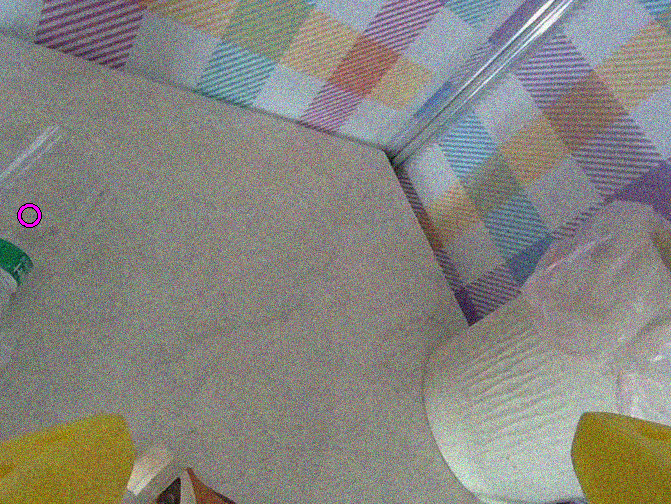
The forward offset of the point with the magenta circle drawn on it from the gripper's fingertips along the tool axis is 22.7cm.
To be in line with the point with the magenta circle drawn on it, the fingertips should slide 22.5cm to the left.
